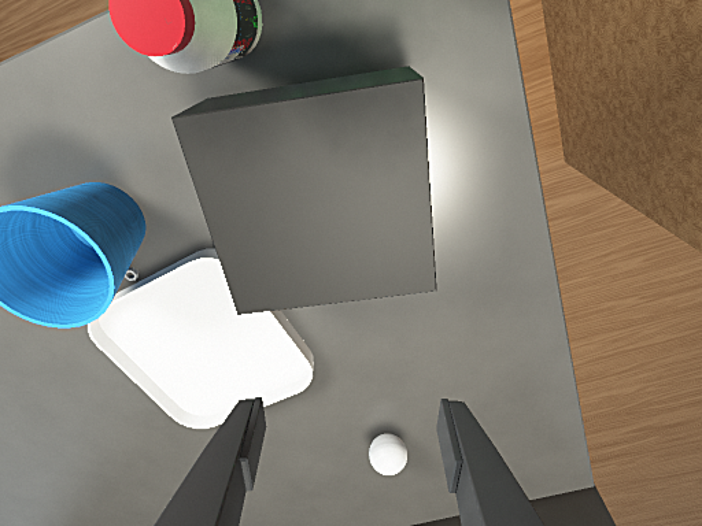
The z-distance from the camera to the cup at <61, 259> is 331 millimetres.
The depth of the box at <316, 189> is 260 millimetres.
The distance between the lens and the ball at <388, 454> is 434 millimetres.
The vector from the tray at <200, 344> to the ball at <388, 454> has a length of 213 millimetres.
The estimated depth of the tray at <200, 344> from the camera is 404 millimetres.
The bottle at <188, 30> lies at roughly 183 millimetres from the camera.
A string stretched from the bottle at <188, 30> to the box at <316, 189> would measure 106 millimetres.
